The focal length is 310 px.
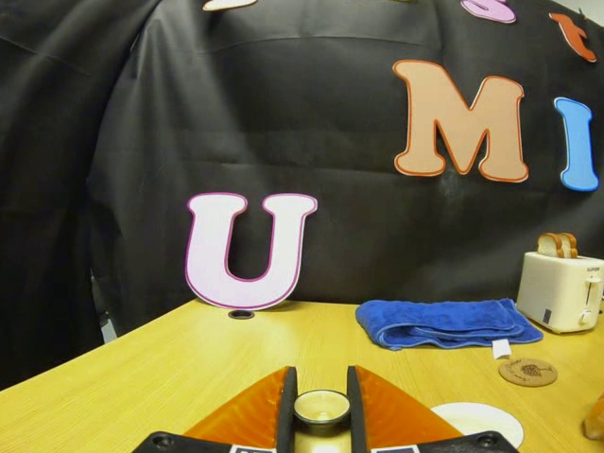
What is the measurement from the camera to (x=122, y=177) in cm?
68.0

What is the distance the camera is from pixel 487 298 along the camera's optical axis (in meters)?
0.619

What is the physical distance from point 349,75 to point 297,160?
273 mm

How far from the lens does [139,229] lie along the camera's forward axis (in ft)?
2.324

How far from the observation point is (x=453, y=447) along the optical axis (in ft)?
0.185

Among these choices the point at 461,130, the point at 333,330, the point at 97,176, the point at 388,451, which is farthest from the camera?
the point at 97,176

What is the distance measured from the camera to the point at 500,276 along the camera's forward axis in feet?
1.994

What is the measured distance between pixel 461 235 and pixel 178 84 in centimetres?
85.3

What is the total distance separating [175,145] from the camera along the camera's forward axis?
0.702 meters

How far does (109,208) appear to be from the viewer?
2.253ft

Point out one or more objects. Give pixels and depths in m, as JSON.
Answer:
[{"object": "fluffy cloth towel", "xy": [444, 322], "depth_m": 0.470}]

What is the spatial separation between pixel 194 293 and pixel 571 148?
1.112 metres

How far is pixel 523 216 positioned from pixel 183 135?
0.878 m

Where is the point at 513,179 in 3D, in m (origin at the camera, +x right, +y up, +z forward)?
(0.504, 0.134, 0.589)

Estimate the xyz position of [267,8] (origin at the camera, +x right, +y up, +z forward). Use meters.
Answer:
(-0.117, 0.731, 0.666)

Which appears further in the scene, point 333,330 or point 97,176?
point 97,176

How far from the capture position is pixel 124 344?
0.368 meters

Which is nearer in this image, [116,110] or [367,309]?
[367,309]
